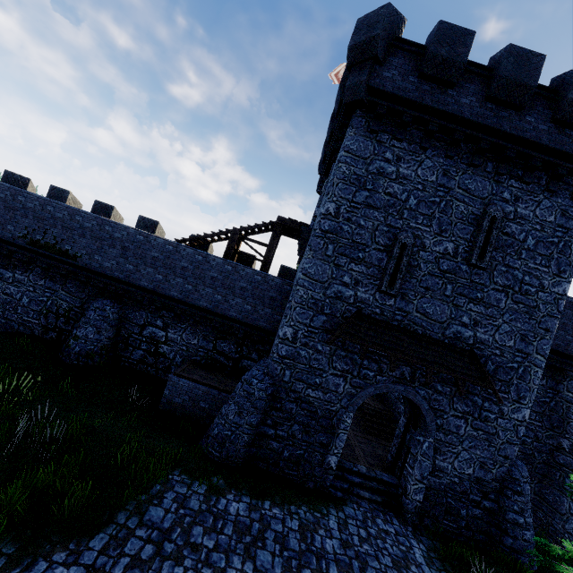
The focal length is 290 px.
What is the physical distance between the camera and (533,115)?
34.1 ft

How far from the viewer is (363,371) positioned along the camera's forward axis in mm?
10656

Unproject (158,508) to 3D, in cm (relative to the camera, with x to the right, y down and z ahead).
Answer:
(-311, 538, 693)

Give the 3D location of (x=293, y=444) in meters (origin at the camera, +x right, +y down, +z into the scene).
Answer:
(0.24, 5.68, 10.30)

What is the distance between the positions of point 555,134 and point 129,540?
17.5 m

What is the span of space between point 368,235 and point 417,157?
3.54 metres

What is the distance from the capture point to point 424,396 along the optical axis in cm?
1064

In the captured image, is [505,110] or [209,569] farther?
[505,110]

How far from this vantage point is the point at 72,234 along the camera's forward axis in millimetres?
13859

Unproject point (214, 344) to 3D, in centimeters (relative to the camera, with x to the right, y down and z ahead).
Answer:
(-358, 287, 1425)

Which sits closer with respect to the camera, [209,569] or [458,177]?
[209,569]

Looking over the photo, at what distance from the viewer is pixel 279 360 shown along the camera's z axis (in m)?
10.7

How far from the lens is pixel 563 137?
10.4 metres

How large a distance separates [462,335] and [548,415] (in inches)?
304

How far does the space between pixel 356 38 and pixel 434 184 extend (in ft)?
20.2

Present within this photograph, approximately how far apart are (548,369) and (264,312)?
44.7 ft

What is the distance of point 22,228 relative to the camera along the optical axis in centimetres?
1386

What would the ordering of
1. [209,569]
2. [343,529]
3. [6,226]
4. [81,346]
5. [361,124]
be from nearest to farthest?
[209,569] → [343,529] → [361,124] → [81,346] → [6,226]

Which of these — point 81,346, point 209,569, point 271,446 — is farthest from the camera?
point 81,346

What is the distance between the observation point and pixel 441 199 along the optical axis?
10812 mm

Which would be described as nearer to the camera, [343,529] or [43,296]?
[343,529]

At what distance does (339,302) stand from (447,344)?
427 centimetres

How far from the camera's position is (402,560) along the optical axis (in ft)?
26.9
